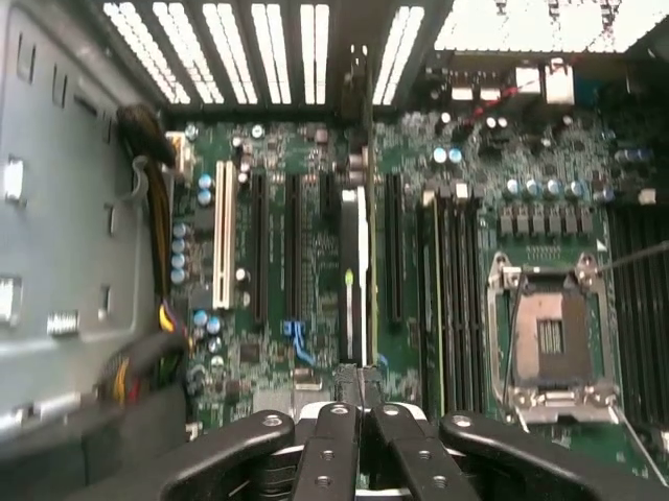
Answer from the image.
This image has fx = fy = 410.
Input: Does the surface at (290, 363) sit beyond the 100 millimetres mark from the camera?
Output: yes
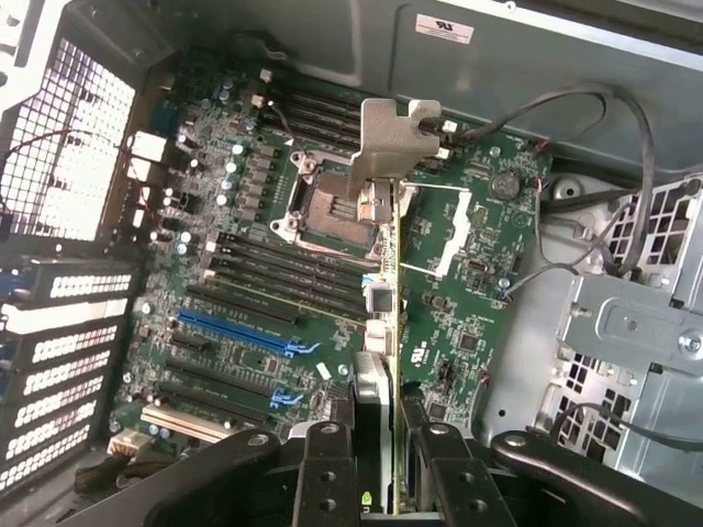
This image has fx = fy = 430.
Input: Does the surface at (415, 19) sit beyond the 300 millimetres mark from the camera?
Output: no
